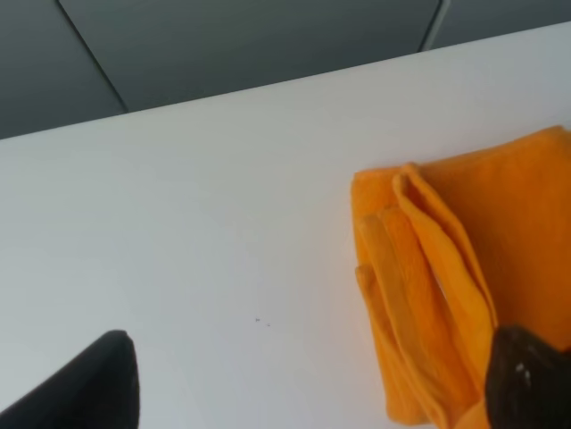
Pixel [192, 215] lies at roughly 41.1 centimetres from the camera.
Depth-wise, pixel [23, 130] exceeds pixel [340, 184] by 22.3 centimetres.
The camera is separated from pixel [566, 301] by 34.9 centimetres.
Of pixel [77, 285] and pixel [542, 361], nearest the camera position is pixel [542, 361].
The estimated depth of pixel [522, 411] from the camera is 9.3 centimetres.
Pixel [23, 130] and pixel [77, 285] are 32.3 centimetres apart.
